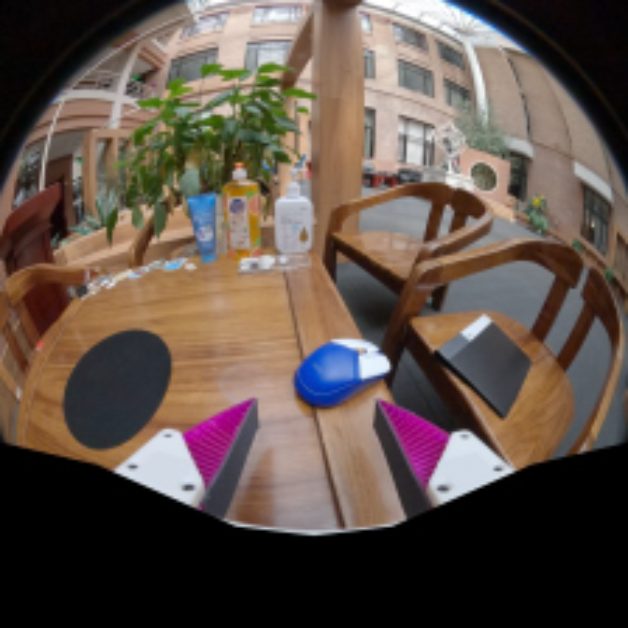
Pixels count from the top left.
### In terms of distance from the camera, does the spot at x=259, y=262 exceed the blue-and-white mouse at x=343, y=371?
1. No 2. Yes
2

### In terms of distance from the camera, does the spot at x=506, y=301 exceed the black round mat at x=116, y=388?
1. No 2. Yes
2

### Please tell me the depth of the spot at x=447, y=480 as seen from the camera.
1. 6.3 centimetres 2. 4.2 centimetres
1

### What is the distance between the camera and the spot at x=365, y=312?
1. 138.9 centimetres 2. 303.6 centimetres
1

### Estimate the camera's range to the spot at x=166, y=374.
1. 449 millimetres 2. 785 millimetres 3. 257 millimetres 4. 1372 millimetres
3

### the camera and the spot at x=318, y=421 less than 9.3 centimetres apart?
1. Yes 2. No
2

